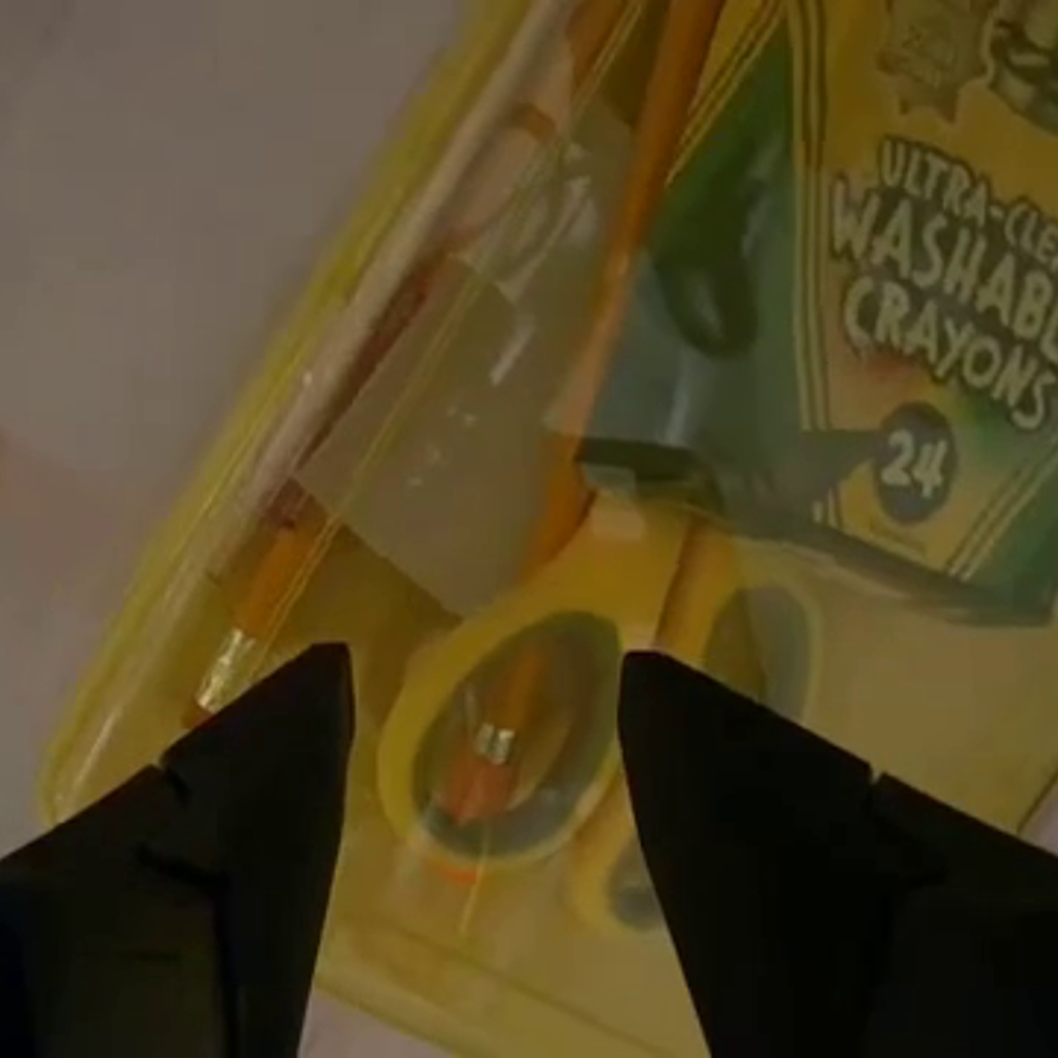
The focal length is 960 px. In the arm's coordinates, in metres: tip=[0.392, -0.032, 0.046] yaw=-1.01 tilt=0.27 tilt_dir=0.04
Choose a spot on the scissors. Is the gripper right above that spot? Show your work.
Scissors: at (539, 692)
Where the gripper would land: (425, 612)
Error right in the picture ≈ 0.020 m
Error up in the picture ≈ -0.014 m
Picture right, in the arm's axes = (cos(yaw), sin(yaw)) = (cos(-1.01), sin(-1.01)) = (0.532, -0.847)
Picture up, in the arm's axes = (-sin(yaw), cos(yaw)) = (0.847, 0.532)
Move = error right * picture right + error up * picture up = 0.020 * (0.532, -0.847) + (-0.014) * (0.847, 0.532) = (-0.001, -0.024) m
Target = tip + move = (0.392, -0.032) + (-0.001, -0.024) = (0.391, -0.056) m
Distance to move = sqrt((-0.001)^2 + (-0.024)^2) = 0.024 m
Lined up (within 0.02 m)? 0.024 >= 0.02, so no
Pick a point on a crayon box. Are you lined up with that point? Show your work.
Crayon box: at (936, 324)
Where the gripper would land: (425, 612)
Error right in the picture ≈ 0.069 m
Error up in the picture ≈ 0.046 m
Picture right, in the arm's axes = (cos(yaw), sin(yaw)) = (cos(-1.01), sin(-1.01)) = (0.532, -0.847)
Picture up, in the arm's axes = (-sin(yaw), cos(yaw)) = (0.847, 0.532)
Move = error right * picture right + error up * picture up = 0.069 * (0.532, -0.847) + 0.046 * (0.847, 0.532) = (0.076, -0.034) m
Target = tip + move = (0.392, -0.032) + (0.076, -0.034) = (0.468, -0.066) m
Distance to move = sqrt(0.076^2 + (-0.034)^2) = 0.083 m
Lined up (within 0.02 m)? 0.083 >= 0.02, so no
